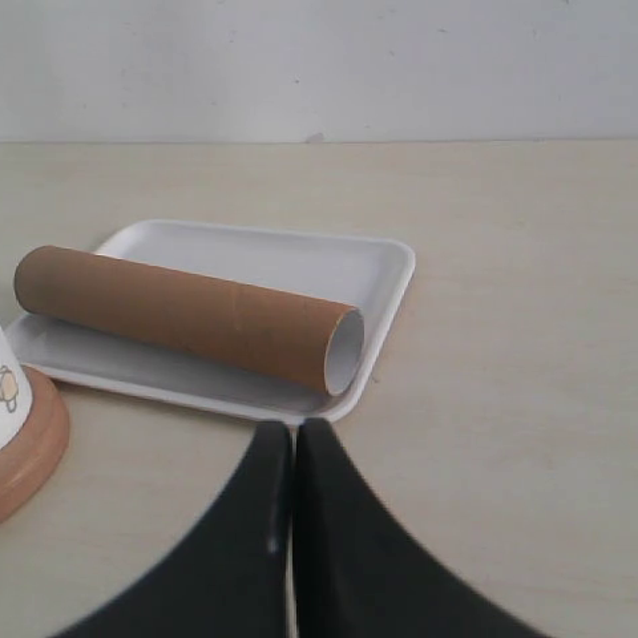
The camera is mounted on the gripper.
- How wide should I open the fingers to get around the brown cardboard tube @ 302,339? Report lengths in millimeters. Don't use digits.
- forty-eight millimetres
